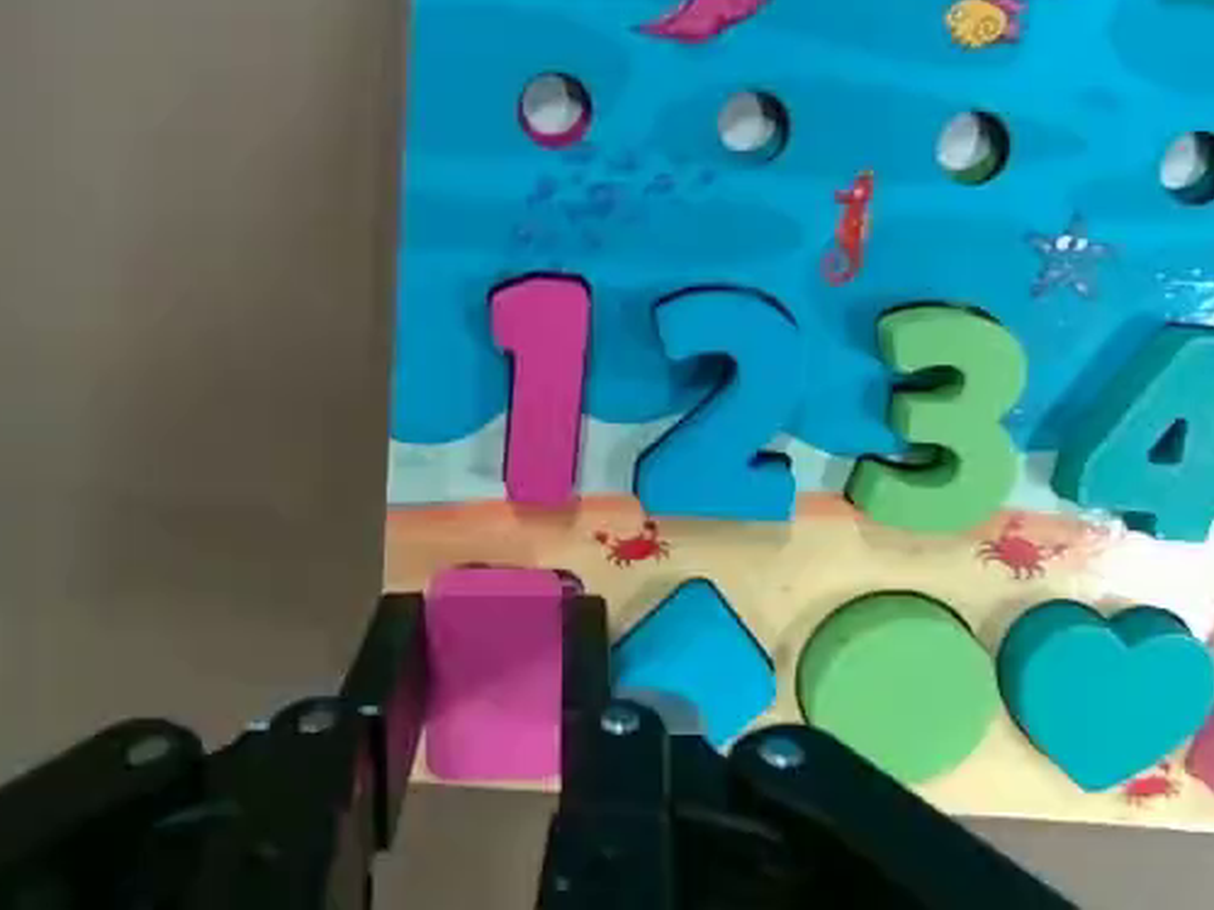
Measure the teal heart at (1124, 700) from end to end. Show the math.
Real size ≈ 3.6 cm
Edge pixels: (1033, 609), (1174, 750)
Apparent size = √((1174 − 1033)² + (750 − 609)²) = 199 px
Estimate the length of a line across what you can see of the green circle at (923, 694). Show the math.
Real size ≈ 3.5 cm
Edge pixels: (820, 627), (984, 733)
Apparent size = √((984 − 820)² + (733 − 627)²) = 195 px
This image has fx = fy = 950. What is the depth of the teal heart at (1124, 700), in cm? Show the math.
Depth = focal length × real size / apparent size = 950 × 3.6 / 199 = 17.2 cm
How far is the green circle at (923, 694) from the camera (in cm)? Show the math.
Depth = focal length × real size / apparent size = 950 × 3.5 / 195 = 17.1 cm
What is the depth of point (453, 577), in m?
0.15
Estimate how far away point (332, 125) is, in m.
0.16
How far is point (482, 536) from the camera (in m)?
0.17
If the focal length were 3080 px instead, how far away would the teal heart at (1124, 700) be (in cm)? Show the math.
Depth = focal length × real size / apparent size = 3080 × 3.6 / 199 = 55.7 cm
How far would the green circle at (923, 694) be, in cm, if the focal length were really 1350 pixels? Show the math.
Depth = focal length × real size / apparent size = 1350 × 3.5 / 195 = 24.2 cm
